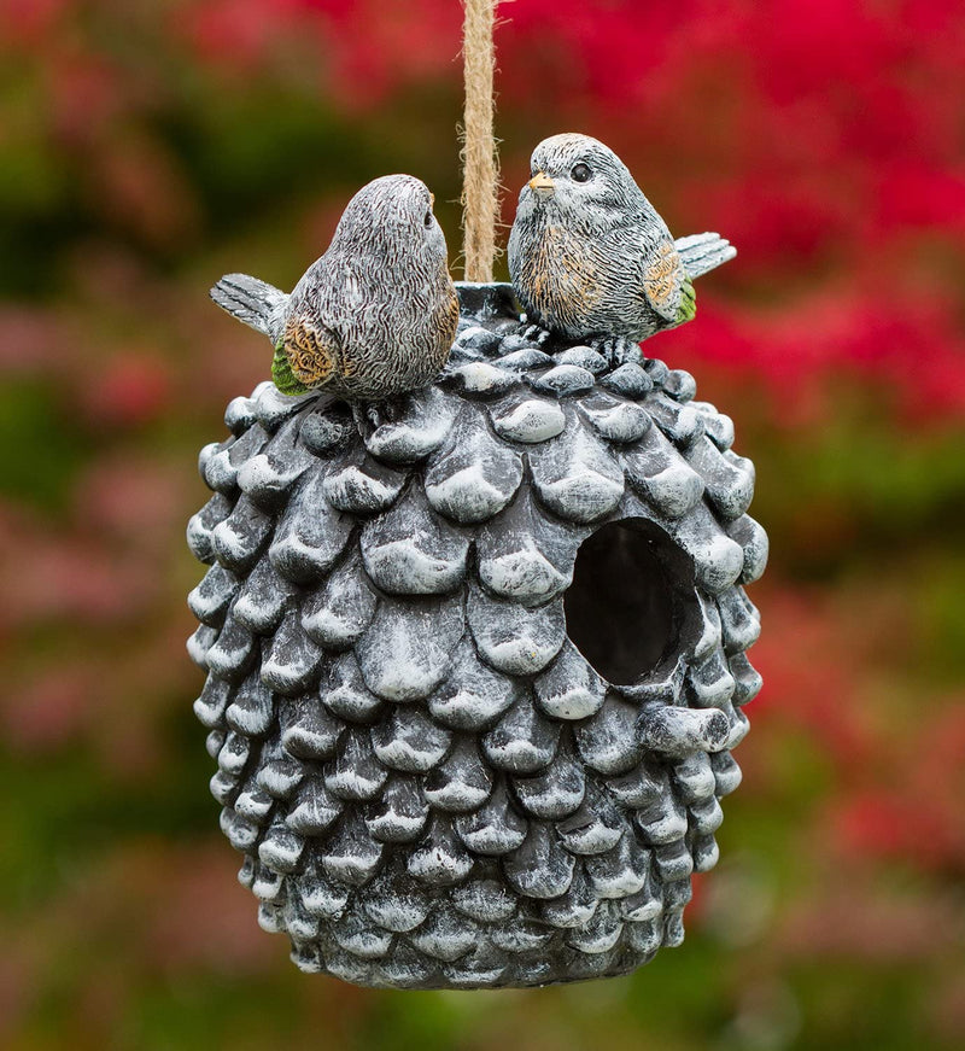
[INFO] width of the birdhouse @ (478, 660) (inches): 6
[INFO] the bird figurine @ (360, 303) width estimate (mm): 44
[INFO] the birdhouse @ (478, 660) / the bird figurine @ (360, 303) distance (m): 0.10
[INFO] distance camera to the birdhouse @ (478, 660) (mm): 604
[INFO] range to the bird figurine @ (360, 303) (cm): 60
